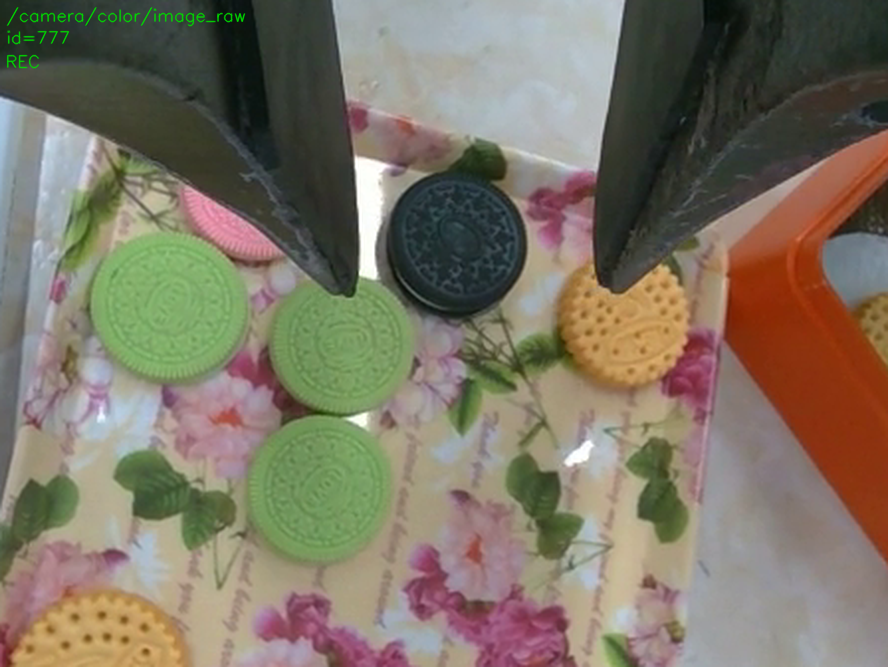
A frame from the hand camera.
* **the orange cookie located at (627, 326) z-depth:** 294 mm
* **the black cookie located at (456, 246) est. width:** 49 mm
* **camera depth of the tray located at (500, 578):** 285 mm
